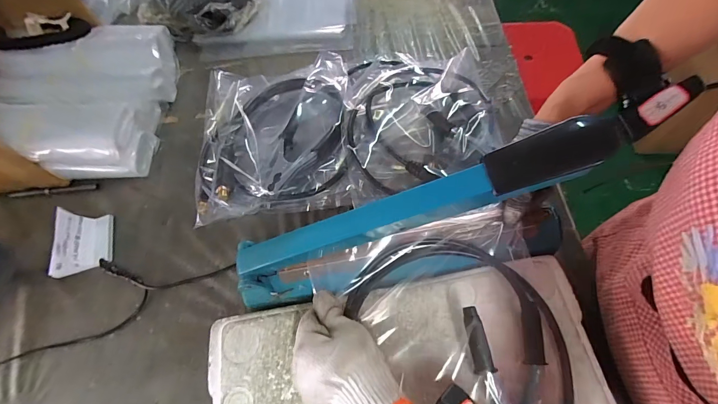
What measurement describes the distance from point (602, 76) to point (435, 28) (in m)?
0.42

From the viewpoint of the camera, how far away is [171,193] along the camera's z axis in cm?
53.2

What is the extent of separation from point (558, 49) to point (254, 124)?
83.2cm

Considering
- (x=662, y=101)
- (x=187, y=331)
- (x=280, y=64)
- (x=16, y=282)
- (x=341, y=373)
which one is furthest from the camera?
(x=280, y=64)

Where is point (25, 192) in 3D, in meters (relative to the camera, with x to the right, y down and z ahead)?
(-0.517, -0.014, 0.541)

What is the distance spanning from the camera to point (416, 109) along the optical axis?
537 mm

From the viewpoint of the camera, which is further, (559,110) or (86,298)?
(86,298)

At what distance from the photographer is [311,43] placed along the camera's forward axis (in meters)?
0.65

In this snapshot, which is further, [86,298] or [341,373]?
[86,298]

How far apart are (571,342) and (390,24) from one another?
621 millimetres

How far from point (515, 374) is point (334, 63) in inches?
21.67

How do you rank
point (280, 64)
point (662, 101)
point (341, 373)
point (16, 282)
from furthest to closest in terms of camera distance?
point (280, 64) → point (16, 282) → point (662, 101) → point (341, 373)

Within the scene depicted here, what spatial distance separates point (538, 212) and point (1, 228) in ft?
2.47

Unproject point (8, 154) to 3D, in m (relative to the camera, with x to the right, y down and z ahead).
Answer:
(-0.469, -0.064, 0.468)

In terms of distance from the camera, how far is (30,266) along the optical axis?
0.49 metres

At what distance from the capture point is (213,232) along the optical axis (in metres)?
0.50

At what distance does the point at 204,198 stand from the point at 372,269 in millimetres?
283

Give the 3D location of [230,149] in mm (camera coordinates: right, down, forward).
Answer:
(-191, -78, 506)

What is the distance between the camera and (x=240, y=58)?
657 mm

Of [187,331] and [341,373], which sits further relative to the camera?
[187,331]

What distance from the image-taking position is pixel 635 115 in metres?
0.32

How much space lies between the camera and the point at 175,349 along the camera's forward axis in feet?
1.41

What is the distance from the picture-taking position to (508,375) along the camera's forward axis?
0.33 m
